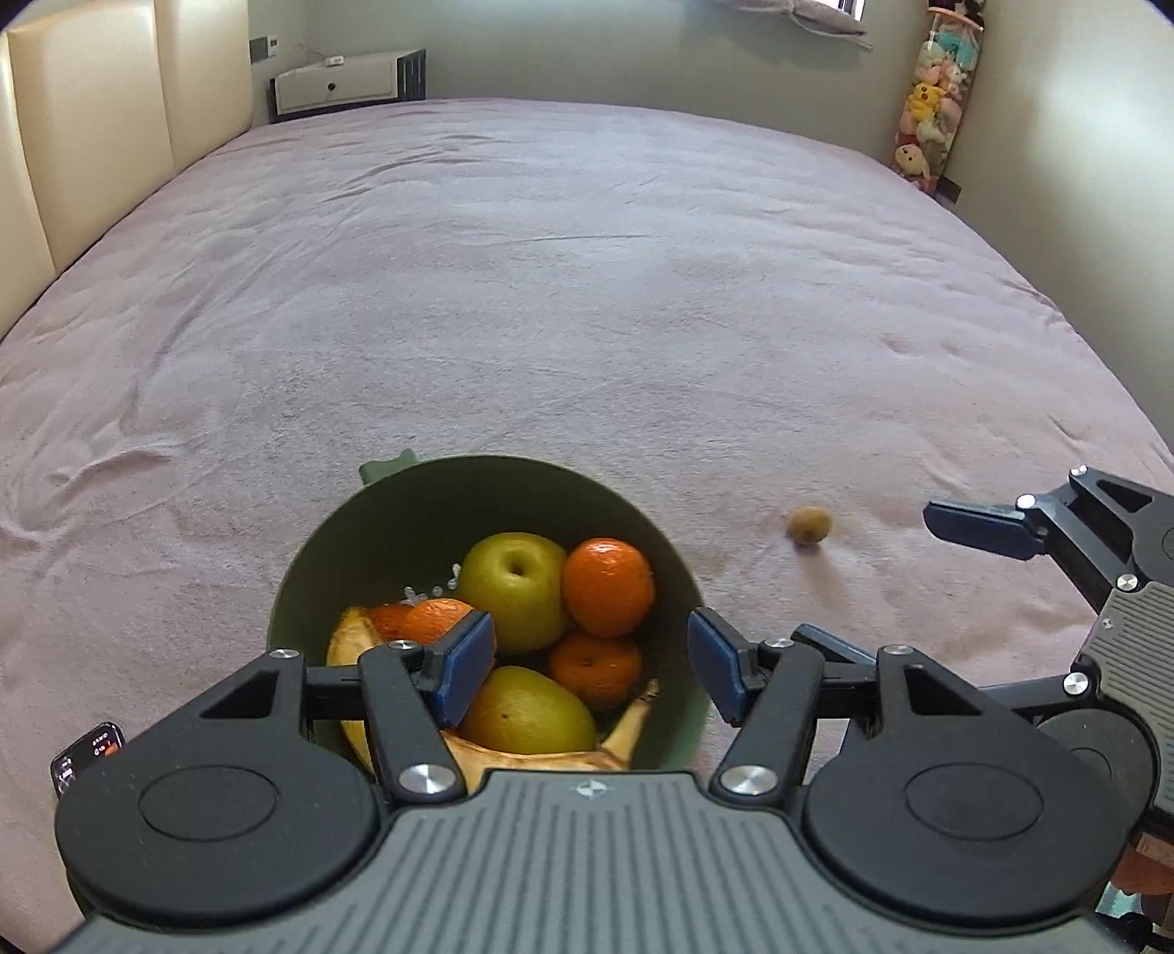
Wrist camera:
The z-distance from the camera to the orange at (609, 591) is 0.249 m.
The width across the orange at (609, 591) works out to 0.043 m.
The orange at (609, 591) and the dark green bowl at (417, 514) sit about 0.110 m from each other.
